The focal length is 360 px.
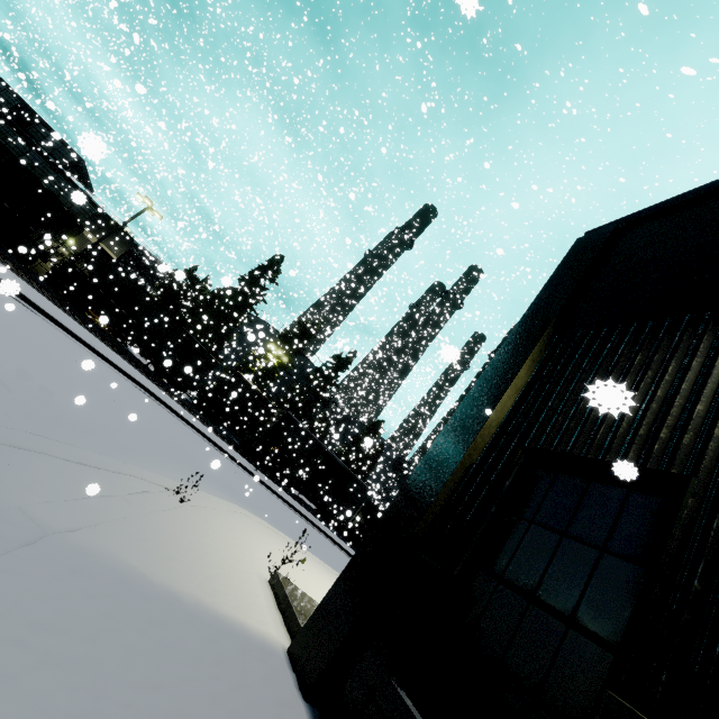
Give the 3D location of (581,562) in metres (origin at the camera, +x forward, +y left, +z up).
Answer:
(2.89, -1.78, -1.63)

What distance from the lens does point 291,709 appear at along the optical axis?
3.06 metres

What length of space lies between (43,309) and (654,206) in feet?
60.0

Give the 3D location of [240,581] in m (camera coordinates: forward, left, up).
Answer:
(4.75, 1.57, -2.93)

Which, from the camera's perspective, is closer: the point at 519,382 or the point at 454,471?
the point at 454,471

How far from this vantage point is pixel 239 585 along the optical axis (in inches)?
180

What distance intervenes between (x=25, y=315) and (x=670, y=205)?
16.3 metres

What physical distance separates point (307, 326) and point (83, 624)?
39.2m

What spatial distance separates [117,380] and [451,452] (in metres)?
14.7

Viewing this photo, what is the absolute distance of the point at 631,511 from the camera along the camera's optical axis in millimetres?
2906

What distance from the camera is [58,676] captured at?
5.80ft

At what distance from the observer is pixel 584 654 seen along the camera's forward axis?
2455 mm

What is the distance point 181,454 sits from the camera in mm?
11148

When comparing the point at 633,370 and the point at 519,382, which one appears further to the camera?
the point at 519,382

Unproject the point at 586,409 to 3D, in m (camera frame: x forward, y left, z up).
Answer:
(3.79, -2.40, -0.53)

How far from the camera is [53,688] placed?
1.70 meters

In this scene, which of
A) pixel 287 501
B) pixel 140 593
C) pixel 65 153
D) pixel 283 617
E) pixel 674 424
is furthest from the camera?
pixel 65 153

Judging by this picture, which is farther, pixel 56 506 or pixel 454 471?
pixel 454 471

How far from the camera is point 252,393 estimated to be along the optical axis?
3294 centimetres

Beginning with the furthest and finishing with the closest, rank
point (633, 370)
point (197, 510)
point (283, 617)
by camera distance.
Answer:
1. point (197, 510)
2. point (283, 617)
3. point (633, 370)

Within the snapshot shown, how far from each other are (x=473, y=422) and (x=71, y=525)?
166 inches

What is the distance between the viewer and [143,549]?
349cm

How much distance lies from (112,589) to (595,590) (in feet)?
11.7
